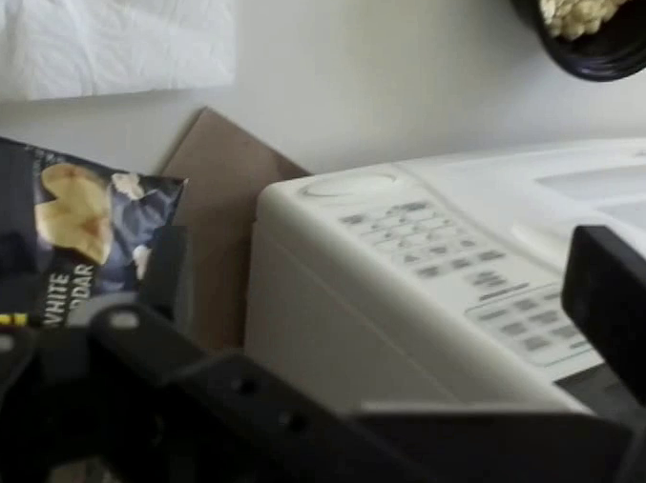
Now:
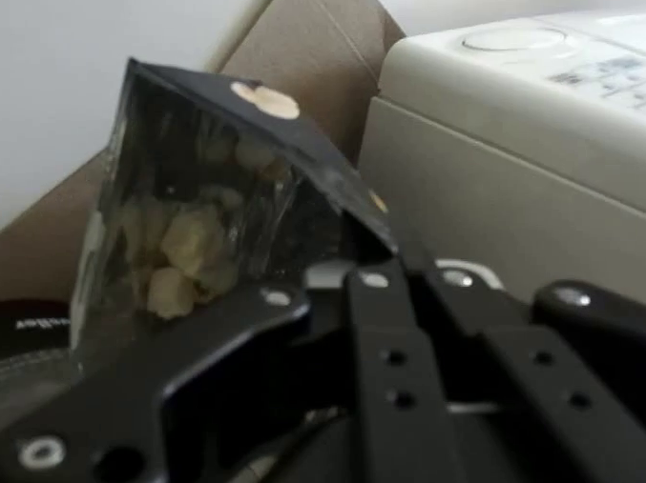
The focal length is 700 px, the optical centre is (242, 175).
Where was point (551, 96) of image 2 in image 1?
[328, 233]
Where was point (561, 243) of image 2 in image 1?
[329, 331]
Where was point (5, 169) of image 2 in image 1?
out of view
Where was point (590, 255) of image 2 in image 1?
[340, 340]
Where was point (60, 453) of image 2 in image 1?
on the gripper
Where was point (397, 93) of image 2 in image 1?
[262, 221]
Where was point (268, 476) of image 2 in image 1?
on the gripper
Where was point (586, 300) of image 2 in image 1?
on the gripper
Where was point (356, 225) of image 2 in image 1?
on the gripper
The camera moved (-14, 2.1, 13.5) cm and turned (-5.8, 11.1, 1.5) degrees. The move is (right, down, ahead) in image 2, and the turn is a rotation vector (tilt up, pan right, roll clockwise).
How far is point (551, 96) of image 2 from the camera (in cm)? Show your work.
Match in image 1: (328, 233)
Lens distortion: small
With the camera's turn undone = (328, 233) rotated by (5.8, -11.1, -1.5) degrees = (192, 161)
Parallax in x = 192 − 551 = -359 px
Pixels from centre = 192 − 242 = -50 px
Depth = (focal length × move right − pixels from centre × move ahead) ÷ parallax = (700 × (-14) − (-50) × 13.5) ÷ (-359) = (-9800 − (-675)) ÷ (-359) = -9125 ÷ (-359) = 25.4 cm
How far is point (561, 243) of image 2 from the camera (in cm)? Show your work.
Match in image 1: (329, 331)
Lens distortion: small
With the camera's turn undone = (329, 331) rotated by (5.8, -11.1, -1.5) degrees = (195, 257)
Parallax in x = 195 − 561 = -366 px
Pixels from centre = 195 − 242 = -47 px
Depth = (focal length × move right − pixels from centre × move ahead) ÷ parallax = (700 × (-14) − (-47) × 13.5) ÷ (-366) = (-9800 − (-634.5)) ÷ (-366) = -9165.5 ÷ (-366) = 25.0 cm
